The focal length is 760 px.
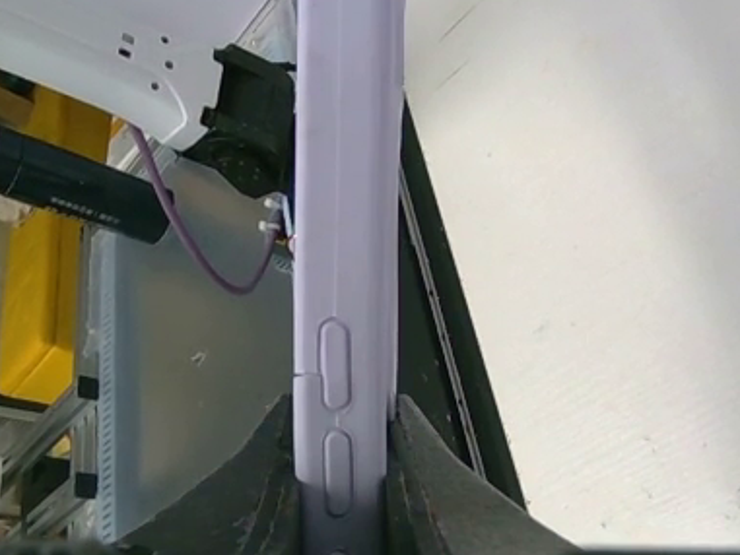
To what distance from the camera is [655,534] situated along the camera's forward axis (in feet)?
1.158

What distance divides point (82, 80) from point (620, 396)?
37.2 centimetres

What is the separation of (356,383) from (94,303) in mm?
948

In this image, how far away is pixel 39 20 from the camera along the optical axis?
45.3 cm

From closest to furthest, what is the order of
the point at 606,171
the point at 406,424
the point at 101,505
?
the point at 406,424, the point at 606,171, the point at 101,505

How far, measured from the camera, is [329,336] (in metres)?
0.092

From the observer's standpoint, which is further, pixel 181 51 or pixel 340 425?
pixel 181 51

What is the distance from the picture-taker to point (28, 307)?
2445 millimetres

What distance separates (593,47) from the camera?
1.540ft

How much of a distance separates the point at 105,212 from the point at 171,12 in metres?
0.226

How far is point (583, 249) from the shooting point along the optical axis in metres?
0.432

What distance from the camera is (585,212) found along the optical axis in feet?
1.437

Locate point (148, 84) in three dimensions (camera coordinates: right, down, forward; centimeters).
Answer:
(-14.3, -12.4, 49.1)

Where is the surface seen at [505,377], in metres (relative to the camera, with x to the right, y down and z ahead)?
(0.080, 0.059, 0.446)

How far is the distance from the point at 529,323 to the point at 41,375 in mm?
2297

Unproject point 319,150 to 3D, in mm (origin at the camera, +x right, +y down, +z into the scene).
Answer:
(-6, -15, 93)

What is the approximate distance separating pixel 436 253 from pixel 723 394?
0.737 feet

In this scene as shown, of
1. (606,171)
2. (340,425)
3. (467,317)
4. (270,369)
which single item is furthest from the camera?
(270,369)

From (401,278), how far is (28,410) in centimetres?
243.3

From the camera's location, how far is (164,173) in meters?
0.917

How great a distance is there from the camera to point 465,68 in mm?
553

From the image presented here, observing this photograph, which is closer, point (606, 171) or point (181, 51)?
point (606, 171)

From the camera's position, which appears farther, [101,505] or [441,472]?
[101,505]
